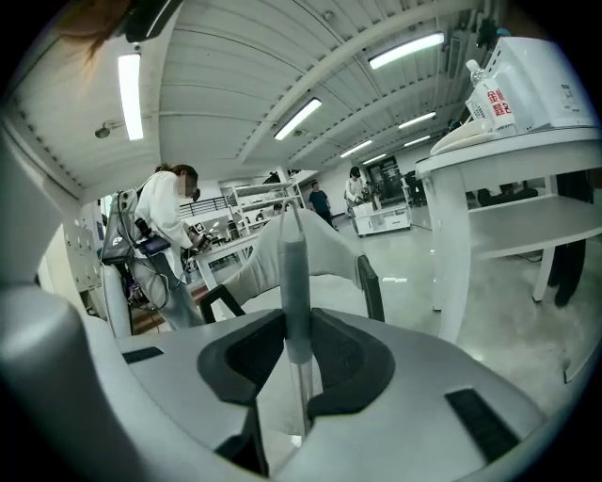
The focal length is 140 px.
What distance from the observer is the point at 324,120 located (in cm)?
298.6

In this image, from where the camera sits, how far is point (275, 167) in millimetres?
4354

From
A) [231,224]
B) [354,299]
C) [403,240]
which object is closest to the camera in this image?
[354,299]

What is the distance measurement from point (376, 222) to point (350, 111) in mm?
2878

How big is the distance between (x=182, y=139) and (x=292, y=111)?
7.219 ft

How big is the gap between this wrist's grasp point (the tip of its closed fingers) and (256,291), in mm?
481

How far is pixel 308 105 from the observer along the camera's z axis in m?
1.88

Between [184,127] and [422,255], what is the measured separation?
386.1 centimetres

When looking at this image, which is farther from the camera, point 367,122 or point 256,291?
point 367,122

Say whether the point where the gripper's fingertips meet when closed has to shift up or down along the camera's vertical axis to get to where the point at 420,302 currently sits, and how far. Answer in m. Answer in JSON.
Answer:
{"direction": "down", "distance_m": 0.384}

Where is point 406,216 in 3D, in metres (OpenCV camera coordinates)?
(1.807, -0.345, 2.089)

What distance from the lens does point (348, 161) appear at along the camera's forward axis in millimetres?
4814

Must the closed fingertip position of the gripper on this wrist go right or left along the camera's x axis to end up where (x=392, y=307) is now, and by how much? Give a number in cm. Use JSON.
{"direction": "right", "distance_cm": 64.6}

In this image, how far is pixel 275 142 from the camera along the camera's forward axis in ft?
10.90

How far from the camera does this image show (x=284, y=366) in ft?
2.15

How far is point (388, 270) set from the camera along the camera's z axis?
1308 mm

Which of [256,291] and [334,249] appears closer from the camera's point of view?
[334,249]

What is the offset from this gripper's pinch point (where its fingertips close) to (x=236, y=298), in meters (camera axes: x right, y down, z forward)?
(-0.230, 0.175, 0.372)

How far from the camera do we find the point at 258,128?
99.05 inches

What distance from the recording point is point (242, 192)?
322.5 cm

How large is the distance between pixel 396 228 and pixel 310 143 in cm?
352.8

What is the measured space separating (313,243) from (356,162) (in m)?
5.80

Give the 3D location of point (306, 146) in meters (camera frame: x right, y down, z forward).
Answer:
(0.178, -2.891, 4.090)

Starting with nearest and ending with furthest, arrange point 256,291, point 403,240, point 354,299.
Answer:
point 256,291
point 354,299
point 403,240

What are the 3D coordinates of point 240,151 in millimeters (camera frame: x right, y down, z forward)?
(-1523, -2181, 3135)

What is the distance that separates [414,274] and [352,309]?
660 mm

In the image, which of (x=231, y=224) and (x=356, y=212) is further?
(x=356, y=212)
